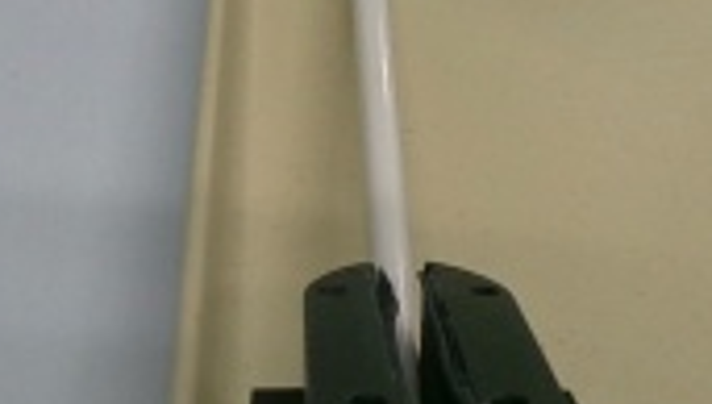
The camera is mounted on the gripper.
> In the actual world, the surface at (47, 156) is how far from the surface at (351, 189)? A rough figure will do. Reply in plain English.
Straight-line distance, the surface at (47, 156) to the surface at (351, 189): 5 centimeters.
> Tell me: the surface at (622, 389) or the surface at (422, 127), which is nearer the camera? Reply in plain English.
For the surface at (622, 389) versus the surface at (422, 127), closer to the camera is the surface at (622, 389).
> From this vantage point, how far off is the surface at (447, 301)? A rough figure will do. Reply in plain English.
The z-distance from the camera to the surface at (447, 301) is 10 centimeters.
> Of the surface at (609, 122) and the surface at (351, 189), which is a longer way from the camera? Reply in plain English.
Comparing the surface at (351, 189) and the surface at (609, 122), the more distant object is the surface at (609, 122).
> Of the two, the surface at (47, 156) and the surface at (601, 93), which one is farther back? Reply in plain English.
Comparing how far the surface at (47, 156) and the surface at (601, 93) are from the camera, the farther is the surface at (601, 93).
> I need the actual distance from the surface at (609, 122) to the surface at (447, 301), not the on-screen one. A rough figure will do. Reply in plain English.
The actual distance between the surface at (609, 122) and the surface at (447, 301) is close to 10 centimeters.
